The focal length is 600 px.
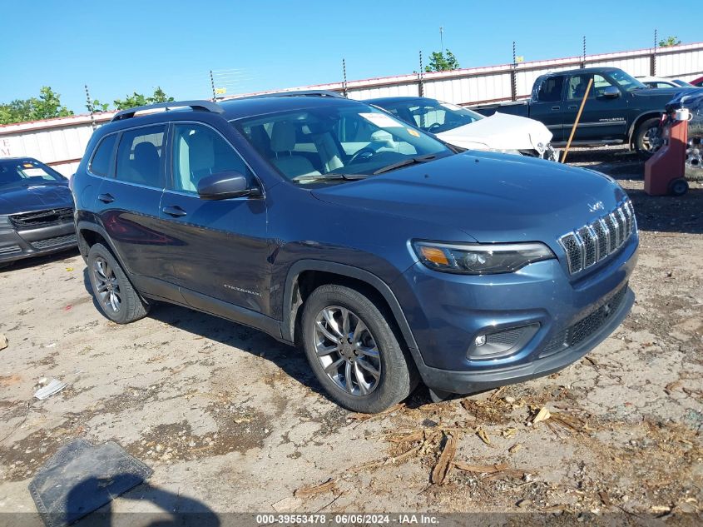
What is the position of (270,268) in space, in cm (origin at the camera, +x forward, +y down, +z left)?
(370, 3, 50)

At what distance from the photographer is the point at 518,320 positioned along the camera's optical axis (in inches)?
115

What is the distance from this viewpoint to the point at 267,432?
3605 mm

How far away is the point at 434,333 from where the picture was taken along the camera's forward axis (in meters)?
3.00

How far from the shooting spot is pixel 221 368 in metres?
4.57

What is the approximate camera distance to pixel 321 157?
13.1 feet

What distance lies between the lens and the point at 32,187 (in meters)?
9.55

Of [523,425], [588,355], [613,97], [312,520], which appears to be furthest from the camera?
[613,97]

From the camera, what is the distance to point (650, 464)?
2.83 m

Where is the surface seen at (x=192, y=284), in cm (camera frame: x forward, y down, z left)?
(441, 15, 117)

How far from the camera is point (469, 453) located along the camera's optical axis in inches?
123

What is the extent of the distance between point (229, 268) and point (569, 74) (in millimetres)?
10383

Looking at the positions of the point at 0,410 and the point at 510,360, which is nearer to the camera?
the point at 510,360

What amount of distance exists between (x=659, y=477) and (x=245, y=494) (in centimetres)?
198

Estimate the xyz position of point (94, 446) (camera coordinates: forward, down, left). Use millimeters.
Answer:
(3699, 1131, 1588)

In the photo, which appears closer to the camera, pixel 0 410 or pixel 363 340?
pixel 363 340

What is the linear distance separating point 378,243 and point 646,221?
526cm

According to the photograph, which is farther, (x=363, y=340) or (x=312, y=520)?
(x=363, y=340)

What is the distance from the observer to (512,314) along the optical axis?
114 inches

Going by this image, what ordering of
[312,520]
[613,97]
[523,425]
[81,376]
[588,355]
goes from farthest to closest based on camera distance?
[613,97], [81,376], [588,355], [523,425], [312,520]

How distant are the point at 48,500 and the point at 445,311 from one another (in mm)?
2354

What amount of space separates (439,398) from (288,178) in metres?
1.61

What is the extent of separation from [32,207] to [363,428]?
286 inches
